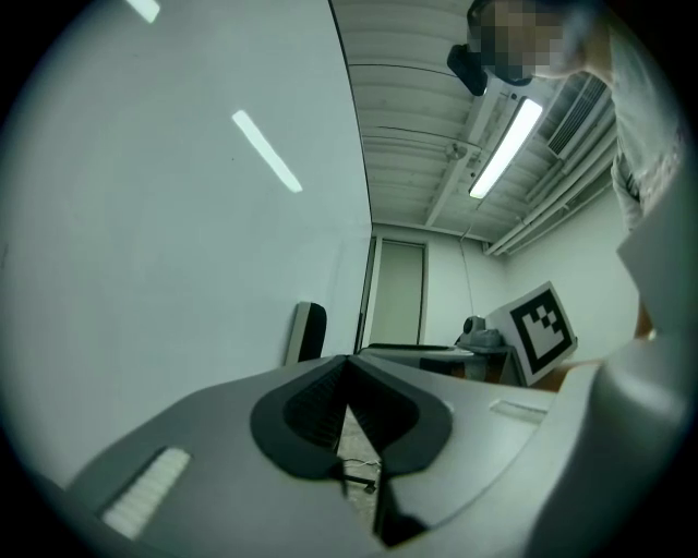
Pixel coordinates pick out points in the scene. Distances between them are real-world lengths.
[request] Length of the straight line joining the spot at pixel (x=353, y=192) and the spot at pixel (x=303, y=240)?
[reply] 33 centimeters
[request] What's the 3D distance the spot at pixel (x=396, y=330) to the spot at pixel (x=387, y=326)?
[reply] 12 centimeters
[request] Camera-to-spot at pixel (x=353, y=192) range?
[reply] 47 centimeters
